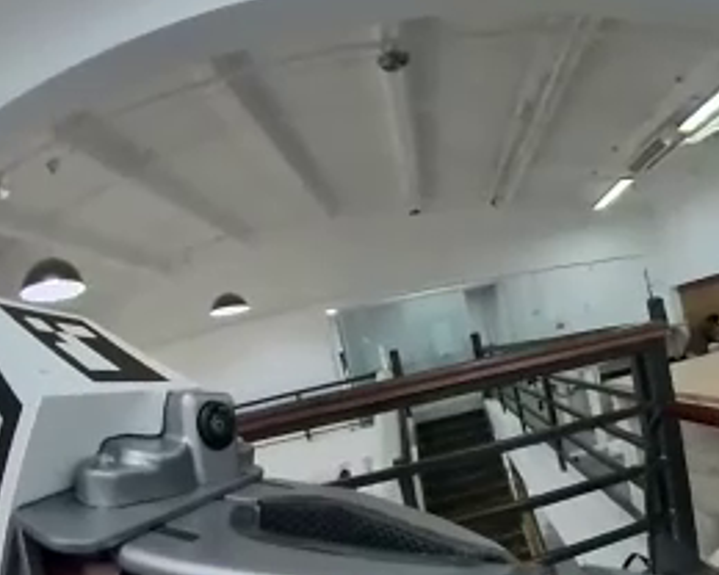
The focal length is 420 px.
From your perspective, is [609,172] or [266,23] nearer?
[266,23]

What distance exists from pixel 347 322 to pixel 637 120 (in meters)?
5.279

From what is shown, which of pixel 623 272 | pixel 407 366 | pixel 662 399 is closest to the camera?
pixel 662 399

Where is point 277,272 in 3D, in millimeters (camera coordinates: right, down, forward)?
(-1329, -254, 7389)

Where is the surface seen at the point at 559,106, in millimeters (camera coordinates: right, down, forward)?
(1951, -2032, 4072)

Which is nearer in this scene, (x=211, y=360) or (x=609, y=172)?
(x=609, y=172)

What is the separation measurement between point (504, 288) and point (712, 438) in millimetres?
4291

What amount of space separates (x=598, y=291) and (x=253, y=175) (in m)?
5.229

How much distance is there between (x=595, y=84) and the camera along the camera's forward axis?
3.646 metres

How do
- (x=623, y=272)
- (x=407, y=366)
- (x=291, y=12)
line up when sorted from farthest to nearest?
(x=407, y=366) → (x=623, y=272) → (x=291, y=12)

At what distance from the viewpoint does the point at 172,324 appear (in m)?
7.728

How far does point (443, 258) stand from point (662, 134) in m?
3.852

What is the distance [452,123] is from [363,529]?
16.404 feet

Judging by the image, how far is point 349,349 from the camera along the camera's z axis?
7296 mm

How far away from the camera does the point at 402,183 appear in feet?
20.181

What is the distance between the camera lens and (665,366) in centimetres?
90.9

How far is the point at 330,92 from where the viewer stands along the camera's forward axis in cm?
424.1

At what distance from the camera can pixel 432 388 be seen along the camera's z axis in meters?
1.009

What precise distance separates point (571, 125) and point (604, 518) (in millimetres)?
4358

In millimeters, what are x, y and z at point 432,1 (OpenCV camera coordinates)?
(156, -902, 1253)

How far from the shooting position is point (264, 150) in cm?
500.0

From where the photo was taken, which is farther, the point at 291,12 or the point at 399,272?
the point at 399,272

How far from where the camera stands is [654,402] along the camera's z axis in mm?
913
